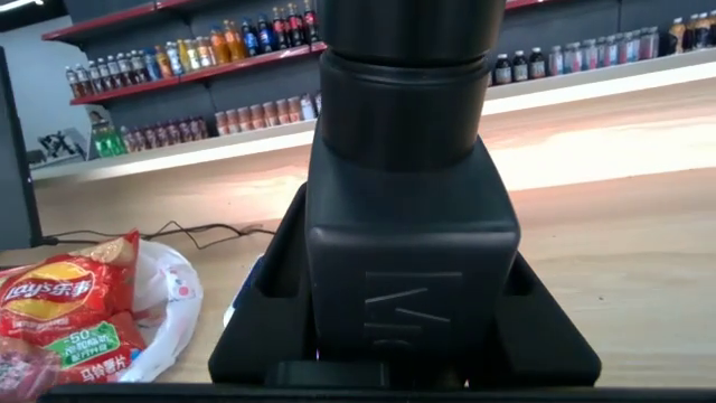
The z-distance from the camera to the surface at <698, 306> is 342mm.
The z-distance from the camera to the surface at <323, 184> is 68mm.
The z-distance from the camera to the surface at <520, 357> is 69mm.
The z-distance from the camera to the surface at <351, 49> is 60mm.
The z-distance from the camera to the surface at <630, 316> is 345mm.
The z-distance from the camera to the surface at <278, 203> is 728mm.
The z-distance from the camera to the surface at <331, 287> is 66mm.
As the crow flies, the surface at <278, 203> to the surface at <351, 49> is 687mm.
